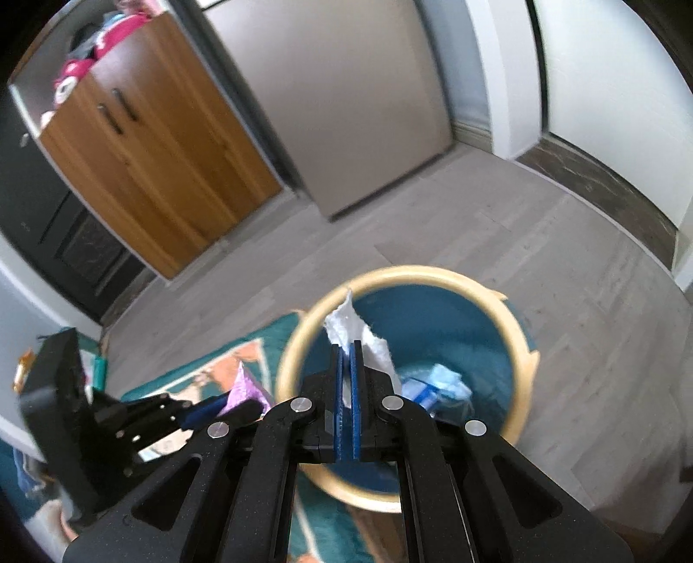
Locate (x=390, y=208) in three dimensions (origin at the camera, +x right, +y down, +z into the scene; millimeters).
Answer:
(131, -239, 783)

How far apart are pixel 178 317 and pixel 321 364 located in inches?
33.33

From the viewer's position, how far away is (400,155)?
0.77m

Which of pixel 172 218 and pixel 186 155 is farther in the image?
pixel 172 218

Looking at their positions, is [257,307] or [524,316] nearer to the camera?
[524,316]

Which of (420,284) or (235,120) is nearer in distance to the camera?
(420,284)

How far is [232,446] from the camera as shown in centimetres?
6.2

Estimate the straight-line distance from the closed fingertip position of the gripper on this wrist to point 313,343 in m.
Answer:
0.19

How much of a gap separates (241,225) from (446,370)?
854 mm

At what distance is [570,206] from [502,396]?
674mm

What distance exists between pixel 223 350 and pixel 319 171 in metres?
0.54

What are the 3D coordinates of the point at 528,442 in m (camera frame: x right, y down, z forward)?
(0.317, 0.273, 0.326)

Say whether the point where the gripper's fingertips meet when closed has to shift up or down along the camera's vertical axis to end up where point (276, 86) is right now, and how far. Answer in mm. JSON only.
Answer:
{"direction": "up", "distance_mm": 514}

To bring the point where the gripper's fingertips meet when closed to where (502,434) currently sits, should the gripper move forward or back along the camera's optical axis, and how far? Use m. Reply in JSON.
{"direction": "forward", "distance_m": 0.044}

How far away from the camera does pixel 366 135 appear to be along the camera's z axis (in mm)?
677

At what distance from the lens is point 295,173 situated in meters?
0.74

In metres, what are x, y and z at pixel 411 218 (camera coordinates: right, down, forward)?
(0.182, -0.191, 0.727)

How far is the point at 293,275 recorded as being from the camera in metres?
0.77

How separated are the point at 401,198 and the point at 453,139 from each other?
41.7cm

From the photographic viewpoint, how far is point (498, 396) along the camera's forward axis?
0.828 feet

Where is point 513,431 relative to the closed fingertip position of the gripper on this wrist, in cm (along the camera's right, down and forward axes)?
(13.8, 8.4, 3.7)

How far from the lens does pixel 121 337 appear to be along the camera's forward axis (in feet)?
3.42

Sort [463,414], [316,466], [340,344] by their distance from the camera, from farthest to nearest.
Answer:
[463,414], [316,466], [340,344]

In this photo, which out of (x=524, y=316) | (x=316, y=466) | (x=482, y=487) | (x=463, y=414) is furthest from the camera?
(x=524, y=316)

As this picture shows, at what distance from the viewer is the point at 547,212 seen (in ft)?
1.85

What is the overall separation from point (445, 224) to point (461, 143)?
47.2cm

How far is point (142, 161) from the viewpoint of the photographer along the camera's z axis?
593mm
